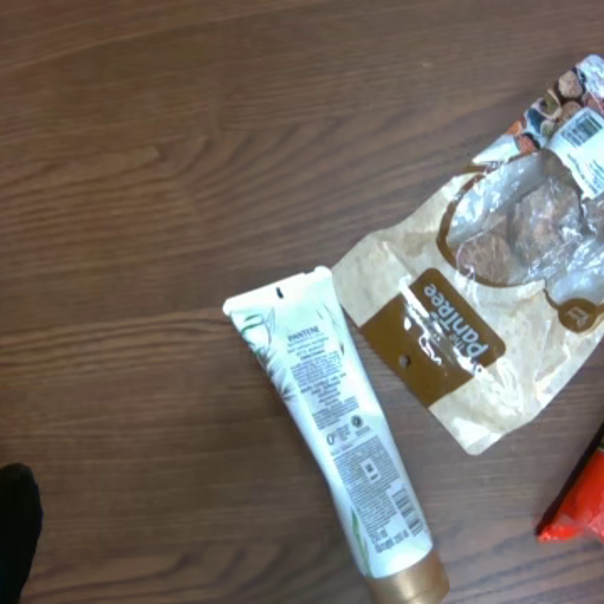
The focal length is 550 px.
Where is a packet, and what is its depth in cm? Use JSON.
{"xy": [485, 291], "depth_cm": 33.5}
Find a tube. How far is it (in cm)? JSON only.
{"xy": [287, 317], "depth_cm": 34.5}
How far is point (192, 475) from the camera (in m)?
0.370
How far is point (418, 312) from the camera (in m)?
0.347
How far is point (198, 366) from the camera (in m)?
0.377
